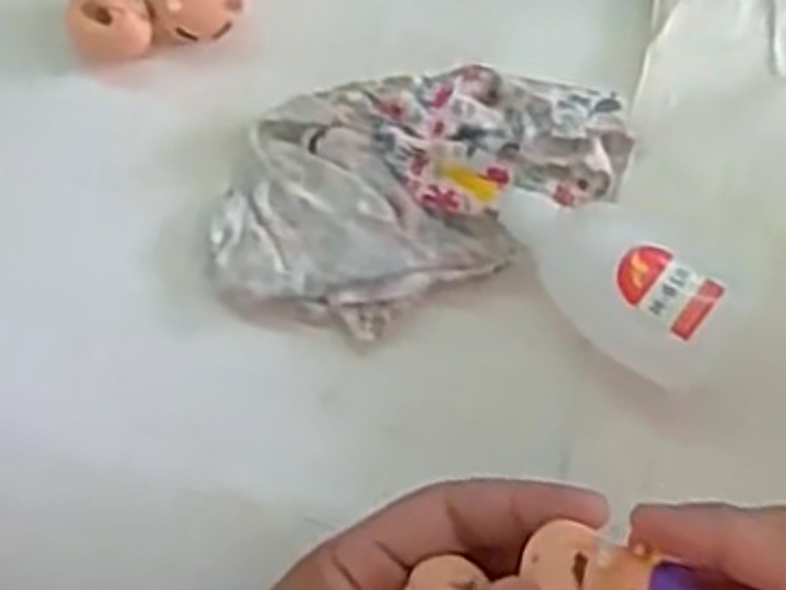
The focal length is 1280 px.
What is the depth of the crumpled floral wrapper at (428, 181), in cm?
41.7
